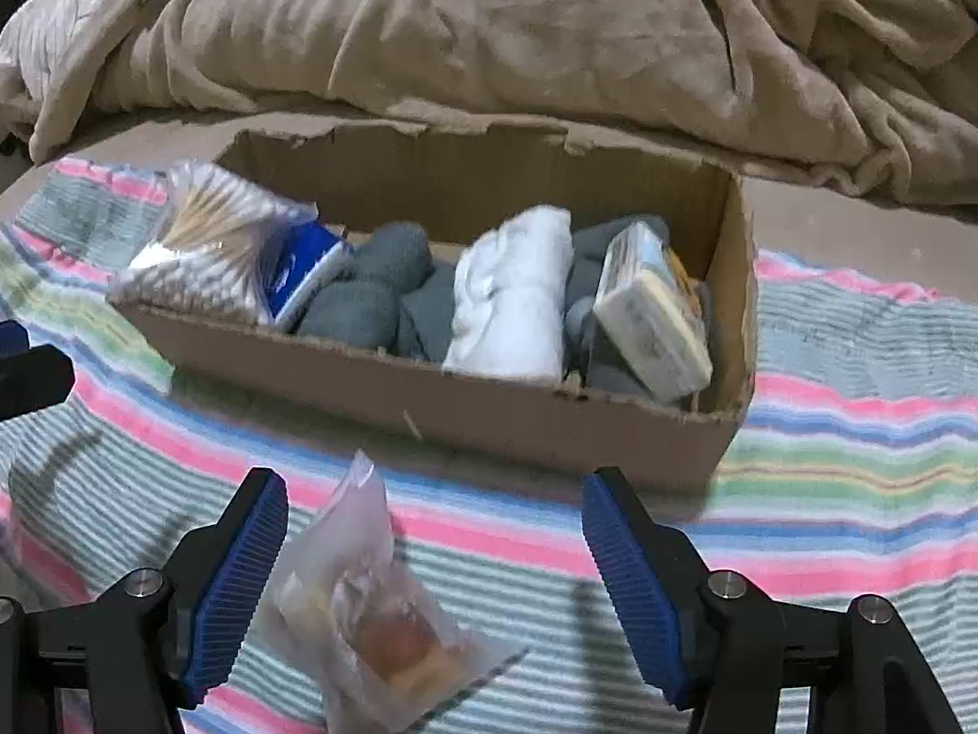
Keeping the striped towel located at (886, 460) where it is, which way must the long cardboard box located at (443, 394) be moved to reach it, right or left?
right
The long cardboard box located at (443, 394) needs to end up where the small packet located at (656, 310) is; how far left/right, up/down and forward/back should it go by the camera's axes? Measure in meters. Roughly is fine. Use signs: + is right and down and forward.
(0.07, -0.03, -0.01)
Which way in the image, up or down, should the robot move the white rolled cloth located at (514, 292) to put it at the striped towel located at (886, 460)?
down
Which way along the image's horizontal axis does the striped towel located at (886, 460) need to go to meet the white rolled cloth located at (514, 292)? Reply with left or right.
left
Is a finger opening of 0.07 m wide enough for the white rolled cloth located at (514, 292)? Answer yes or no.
Yes
